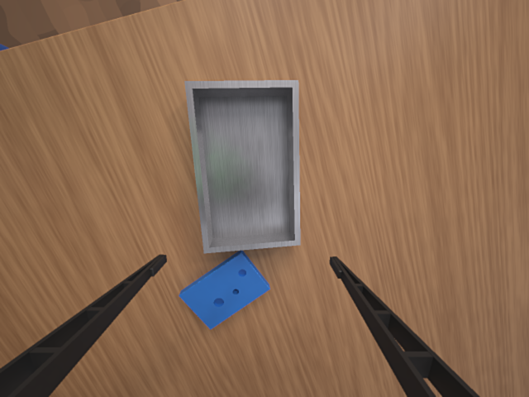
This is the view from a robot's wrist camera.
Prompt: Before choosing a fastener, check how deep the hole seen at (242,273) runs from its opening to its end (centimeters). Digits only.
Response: 0.4

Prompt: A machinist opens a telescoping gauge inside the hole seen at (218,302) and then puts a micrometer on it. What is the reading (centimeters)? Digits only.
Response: 1.1

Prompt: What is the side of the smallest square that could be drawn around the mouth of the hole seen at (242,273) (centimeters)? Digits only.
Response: 0.9

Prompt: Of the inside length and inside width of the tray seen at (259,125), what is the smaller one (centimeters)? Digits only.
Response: 8.2

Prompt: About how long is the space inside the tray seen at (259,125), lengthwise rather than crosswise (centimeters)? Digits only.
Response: 13.6

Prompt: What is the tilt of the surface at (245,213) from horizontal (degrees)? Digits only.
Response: 0

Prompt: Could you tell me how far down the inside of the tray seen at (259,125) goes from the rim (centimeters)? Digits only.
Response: 2.3

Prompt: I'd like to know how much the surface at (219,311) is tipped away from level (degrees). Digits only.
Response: 0

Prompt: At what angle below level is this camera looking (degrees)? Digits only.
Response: 78

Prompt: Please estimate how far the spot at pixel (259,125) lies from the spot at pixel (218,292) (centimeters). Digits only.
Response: 17.9

